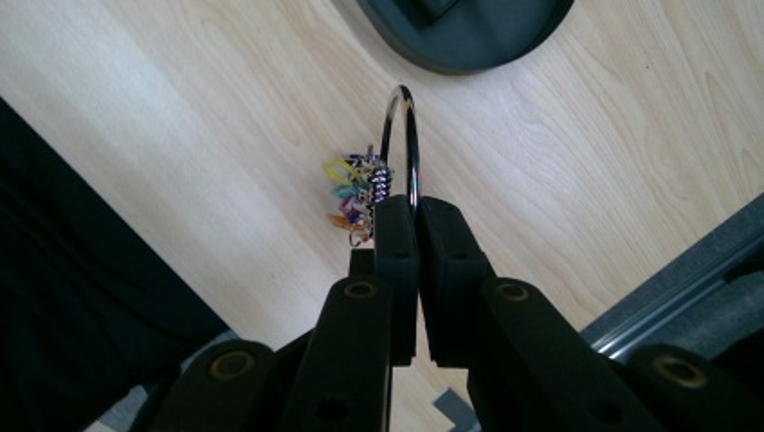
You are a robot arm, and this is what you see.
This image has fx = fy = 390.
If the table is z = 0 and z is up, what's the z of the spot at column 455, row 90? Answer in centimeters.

0.0

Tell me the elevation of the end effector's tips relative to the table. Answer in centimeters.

19.0

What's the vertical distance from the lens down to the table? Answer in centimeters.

29.7

